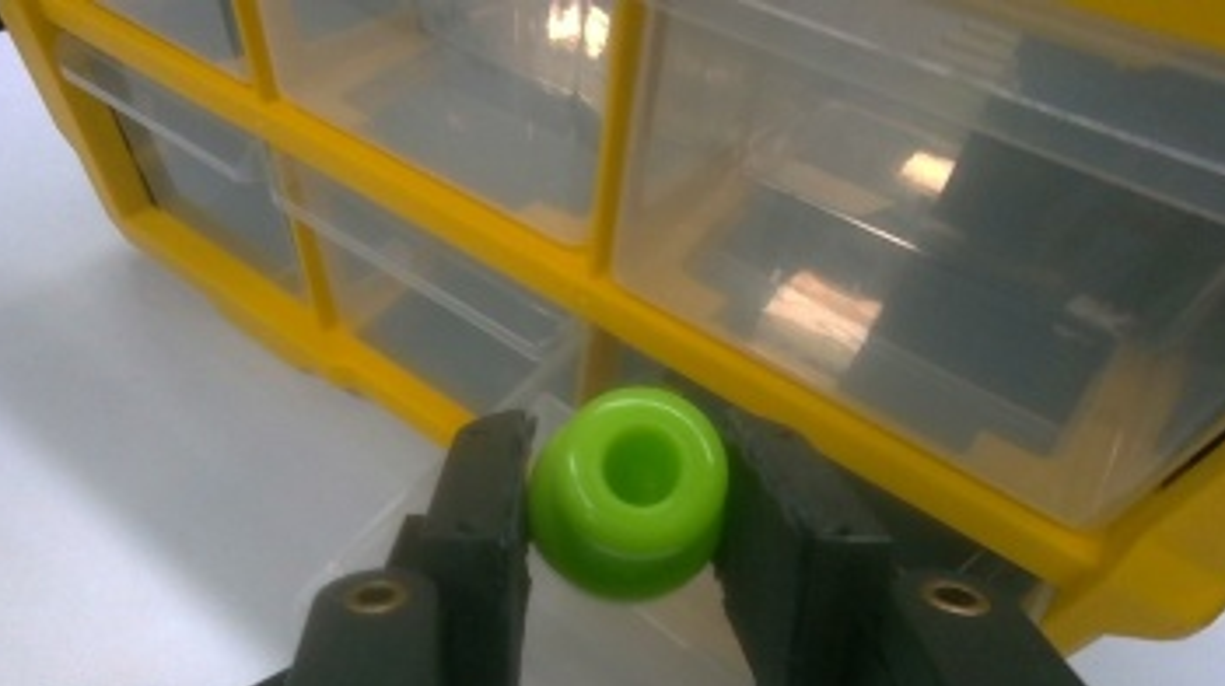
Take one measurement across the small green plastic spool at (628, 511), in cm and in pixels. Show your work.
Real size ≈ 2.5 cm
Endpoints: (628, 390), (628, 600)
Apparent size = 600 − 390 = 210 px
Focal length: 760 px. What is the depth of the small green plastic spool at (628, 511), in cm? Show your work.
Distance from the camera = focal length × real size ÷ apparent size = 760 × 2.5 ÷ 210 = 9.0 cm
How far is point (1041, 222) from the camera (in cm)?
11.6
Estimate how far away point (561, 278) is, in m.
0.189
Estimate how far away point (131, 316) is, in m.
0.332
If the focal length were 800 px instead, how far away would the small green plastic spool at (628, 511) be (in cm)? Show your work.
Distance from the camera = focal length × real size ÷ apparent size = 800 × 2.5 ÷ 210 = 9.5 cm
